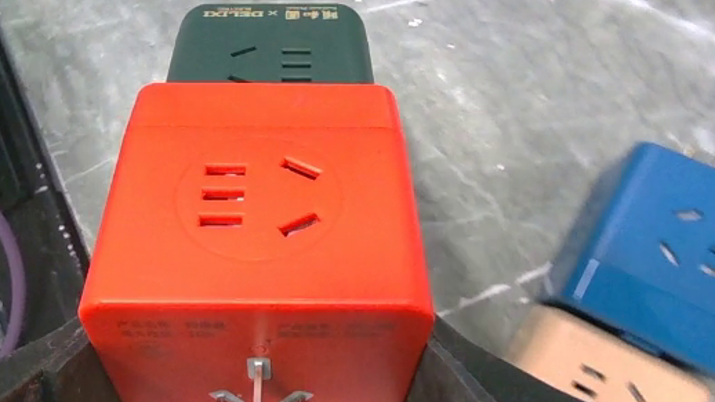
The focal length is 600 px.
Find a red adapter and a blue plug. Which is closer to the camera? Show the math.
Red adapter: at (256, 304), depth ~ 9.6 cm
Blue plug: at (690, 246), depth ~ 18.6 cm
Compare the depths: 9.6 < 18.6
Closer to the camera: red adapter
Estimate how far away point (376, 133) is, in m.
0.120
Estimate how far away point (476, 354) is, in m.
0.100
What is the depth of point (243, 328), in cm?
10.0
